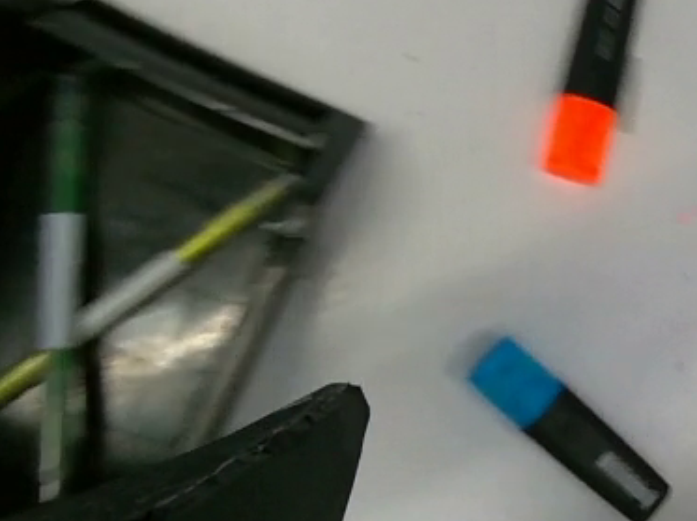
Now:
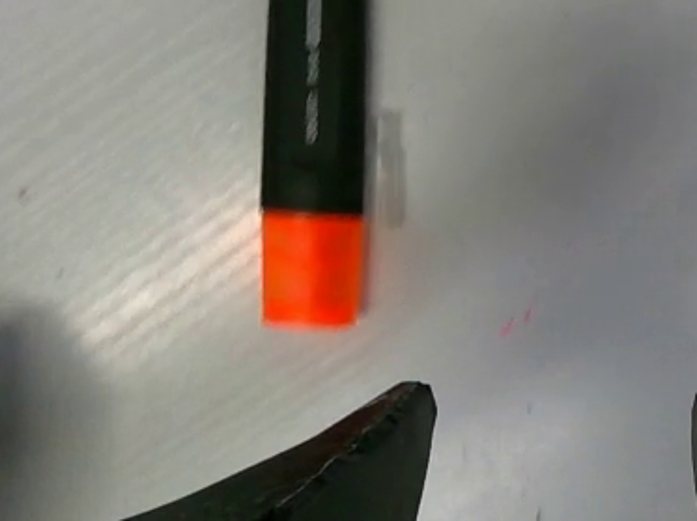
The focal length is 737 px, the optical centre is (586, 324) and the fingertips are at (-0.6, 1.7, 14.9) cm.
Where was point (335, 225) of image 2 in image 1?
[600, 113]
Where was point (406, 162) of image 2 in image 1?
[641, 94]
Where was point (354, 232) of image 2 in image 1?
[608, 122]
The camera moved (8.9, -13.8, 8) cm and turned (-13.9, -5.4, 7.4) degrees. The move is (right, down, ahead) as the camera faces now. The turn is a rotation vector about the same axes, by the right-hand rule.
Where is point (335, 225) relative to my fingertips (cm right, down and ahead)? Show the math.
Match in image 1: (600, 113)
Lens distortion: small
With the camera's turn undone = (600, 113) rotated by (13.9, 5.4, -7.4) degrees = (632, -105)
Shift in y = -105 - 225 = -330 px
Pixels from centre = -105 - 324 = -429 px
Depth = (focal length * move down - pixels from centre * move ahead) / shift = (737 * (-13.8) - (-429) * 8) / (-330) = (-10170.6 - (-3432)) / (-330) = -6738.6 / (-330) = 20.4 cm
Right of the camera = (x - centre x) * depth / focal length = (335 - 586) * 20.4 / 737 = -6.9 cm
Down from the camera = (y - centre y) * depth / focal length = (225 - 324) * 20.4 / 737 = -2.7 cm
Offset = (right, down, depth) - fingertips = (-6.9, -2.7, 20.4) - (-0.6, 1.7, 14.9) = (-6.3, -4.4, 5.5) cm
Between the fingers? no
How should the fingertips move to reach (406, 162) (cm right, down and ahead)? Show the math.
Match in image 1: (641, 94)
Lens distortion: small
With the camera's turn undone = (641, 94) rotated by (13.9, 5.4, -7.4) degrees = (676, -137)
Shift in y = -137 - 162 = -299 px
Pixels from centre = -137 - 324 = -461 px
Depth = (focal length * move down - pixels from centre * move ahead) / shift = (737 * (-13.8) - (-461) * 8) / (-299) = (-10170.6 - (-3688)) / (-299) = -6482.6 / (-299) = 21.7 cm
Right of the camera = (x - centre x) * depth / focal length = (406 - 586) * 21.7 / 737 = -5.3 cm
Down from the camera = (y - centre y) * depth / focal length = (162 - 324) * 21.7 / 737 = -4.8 cm
Offset = (right, down, depth) - fingertips = (-5.3, -4.8, 21.7) - (-0.6, 1.7, 14.9) = (-4.7, -6.5, 6.8) cm
Between the fingers? no
